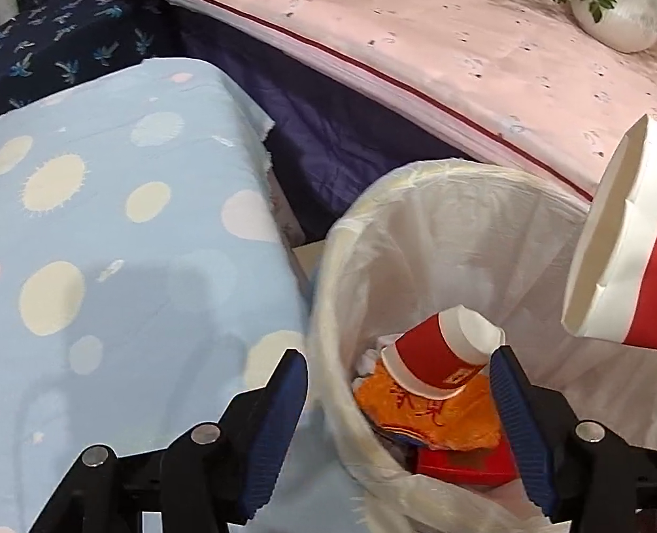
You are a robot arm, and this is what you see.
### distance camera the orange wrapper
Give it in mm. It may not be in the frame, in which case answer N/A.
Close to 300 mm.

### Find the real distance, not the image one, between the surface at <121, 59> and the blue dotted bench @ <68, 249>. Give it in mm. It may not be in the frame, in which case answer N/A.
Just about 557 mm.

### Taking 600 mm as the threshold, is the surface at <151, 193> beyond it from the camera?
no

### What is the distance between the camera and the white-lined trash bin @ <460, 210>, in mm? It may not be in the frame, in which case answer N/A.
292 mm from the camera.

